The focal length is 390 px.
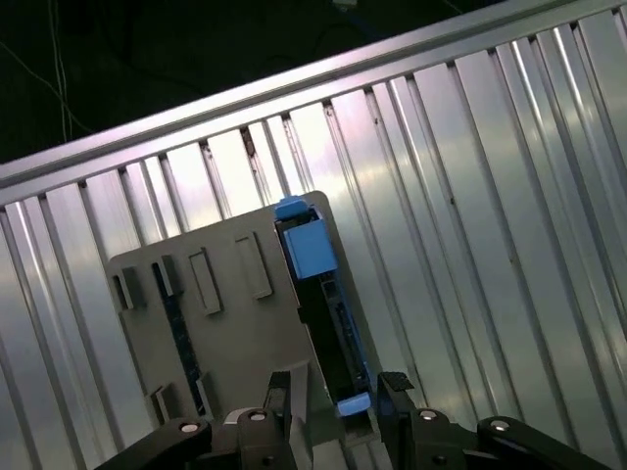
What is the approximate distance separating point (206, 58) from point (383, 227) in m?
1.08

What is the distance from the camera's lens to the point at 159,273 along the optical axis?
0.33 metres

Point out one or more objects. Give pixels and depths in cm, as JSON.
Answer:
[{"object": "disk", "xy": [334, 323], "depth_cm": 20.0}]

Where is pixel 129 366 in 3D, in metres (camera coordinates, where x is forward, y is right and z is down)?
(0.358, -0.168, 0.118)

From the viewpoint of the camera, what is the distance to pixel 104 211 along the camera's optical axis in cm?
36.0

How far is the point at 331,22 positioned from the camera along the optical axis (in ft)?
3.91

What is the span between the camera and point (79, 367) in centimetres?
35.8

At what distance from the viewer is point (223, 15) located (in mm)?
1195

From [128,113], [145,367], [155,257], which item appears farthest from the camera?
[128,113]

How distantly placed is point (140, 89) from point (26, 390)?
1.08 metres

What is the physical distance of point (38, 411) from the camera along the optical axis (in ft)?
1.18

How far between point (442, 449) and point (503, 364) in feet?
1.01

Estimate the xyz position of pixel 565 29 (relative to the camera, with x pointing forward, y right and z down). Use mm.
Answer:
(357, 236, -195)

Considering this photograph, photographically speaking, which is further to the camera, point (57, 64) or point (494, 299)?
point (57, 64)

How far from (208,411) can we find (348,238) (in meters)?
0.19

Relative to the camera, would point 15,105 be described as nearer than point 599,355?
No

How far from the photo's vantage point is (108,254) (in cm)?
36.0

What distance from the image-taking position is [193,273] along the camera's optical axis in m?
0.34
